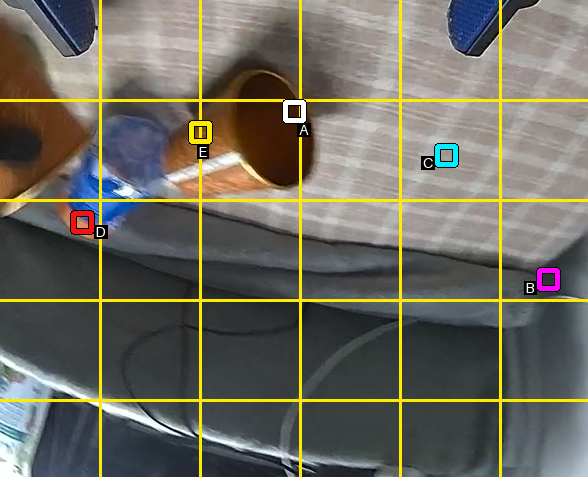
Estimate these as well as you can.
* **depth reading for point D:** 33.2 cm
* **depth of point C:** 27.2 cm
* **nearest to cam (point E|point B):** point E
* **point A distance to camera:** 26.1 cm
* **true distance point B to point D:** 49.0 cm
